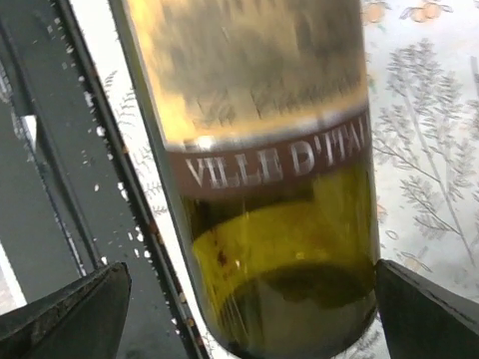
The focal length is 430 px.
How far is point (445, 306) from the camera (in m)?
0.098
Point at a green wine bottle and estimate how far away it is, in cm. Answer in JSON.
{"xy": [250, 41], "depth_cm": 10.6}
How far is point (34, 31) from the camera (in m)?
0.323
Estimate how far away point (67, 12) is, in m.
0.318
